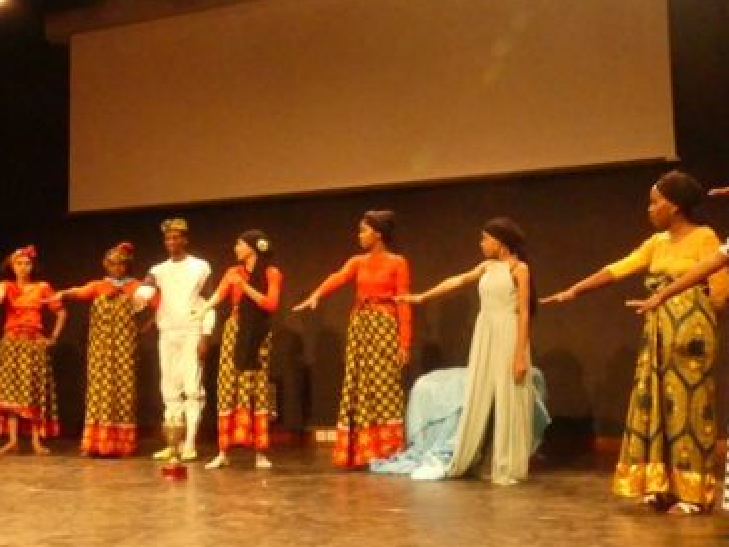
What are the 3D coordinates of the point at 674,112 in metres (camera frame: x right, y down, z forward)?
(1.93, -1.00, 6.06)

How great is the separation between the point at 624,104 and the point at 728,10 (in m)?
0.81

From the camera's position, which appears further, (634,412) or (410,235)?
(410,235)

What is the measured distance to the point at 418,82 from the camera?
670 cm

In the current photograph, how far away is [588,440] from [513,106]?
2292 millimetres

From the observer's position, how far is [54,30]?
8.16 metres

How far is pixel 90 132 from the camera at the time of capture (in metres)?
7.92

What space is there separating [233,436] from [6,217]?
3967 millimetres

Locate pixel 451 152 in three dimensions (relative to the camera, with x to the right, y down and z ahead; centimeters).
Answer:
(60, -83, 661)

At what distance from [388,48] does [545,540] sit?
4216mm

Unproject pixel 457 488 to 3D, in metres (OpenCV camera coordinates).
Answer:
(0.48, 1.11, 4.89)

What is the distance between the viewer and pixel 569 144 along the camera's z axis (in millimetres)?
6254

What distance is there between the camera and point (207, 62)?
7.45m

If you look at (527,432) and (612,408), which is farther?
(612,408)

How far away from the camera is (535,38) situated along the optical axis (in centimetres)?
634

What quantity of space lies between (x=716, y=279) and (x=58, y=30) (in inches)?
240

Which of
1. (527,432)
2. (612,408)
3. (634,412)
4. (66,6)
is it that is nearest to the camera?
(634,412)

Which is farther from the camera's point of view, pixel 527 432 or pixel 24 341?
pixel 24 341

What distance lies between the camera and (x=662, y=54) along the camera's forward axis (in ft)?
19.6

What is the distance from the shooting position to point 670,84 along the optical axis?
5.97 meters

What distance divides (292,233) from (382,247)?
1603 millimetres

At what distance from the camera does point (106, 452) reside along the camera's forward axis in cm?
644

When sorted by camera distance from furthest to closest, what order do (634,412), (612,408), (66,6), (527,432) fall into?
(66,6) > (612,408) > (527,432) > (634,412)
